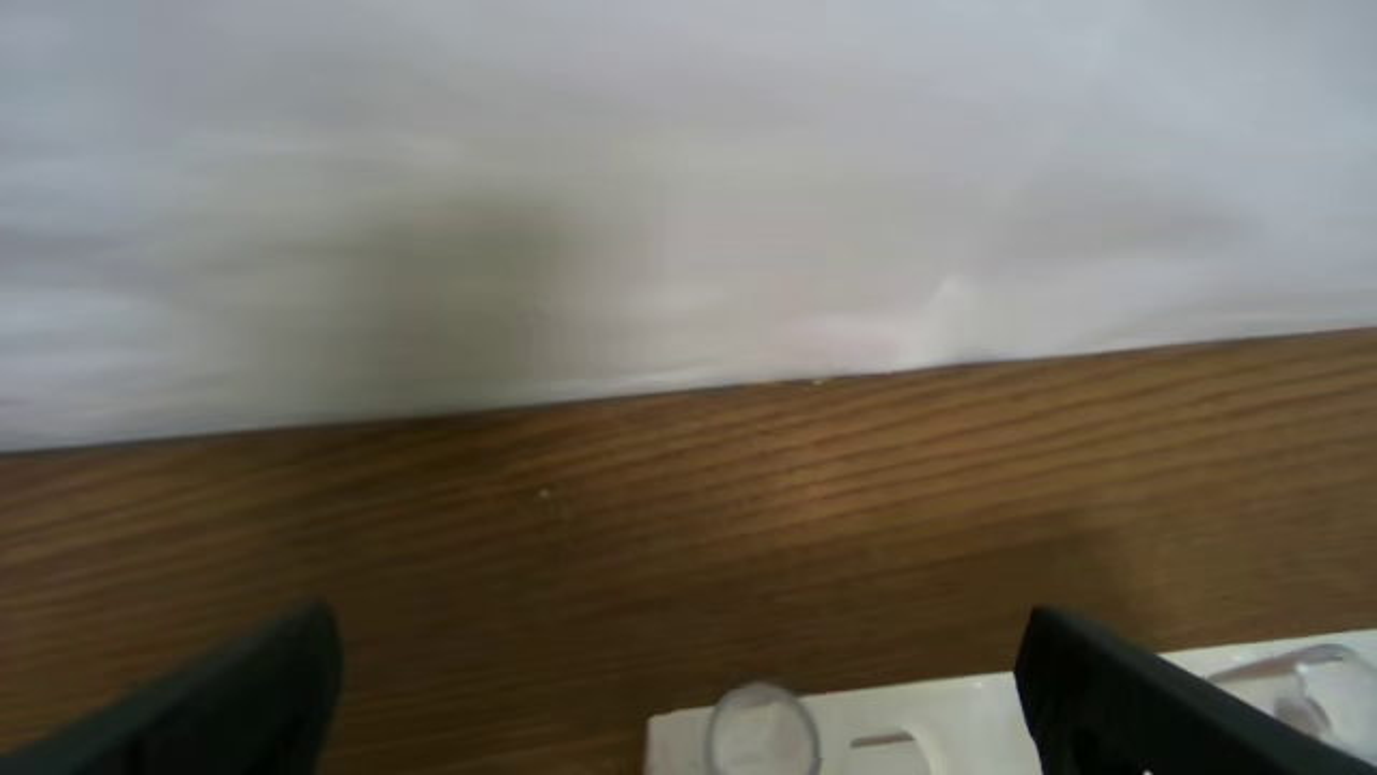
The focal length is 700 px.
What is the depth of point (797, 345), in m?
0.268
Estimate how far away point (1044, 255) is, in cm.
24.8
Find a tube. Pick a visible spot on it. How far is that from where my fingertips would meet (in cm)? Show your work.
Where the fingertips would meet: pixel (676, 646), depth ~ 9.7 cm
Tube: pixel (764, 735), depth ~ 21.3 cm
Forward = object depth - fingertip depth = 21.3 - 9.7 = 11.6 cm
Right of the fingertips ~ 2.7 cm
Down from the fingertips ~ 7.0 cm
Total distance = sqrt(forward**2 + right**2 + down**2) = sqrt(11.6**2 + 2.7**2 + 7.0**2) = 13.8 cm
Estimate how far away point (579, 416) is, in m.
0.276
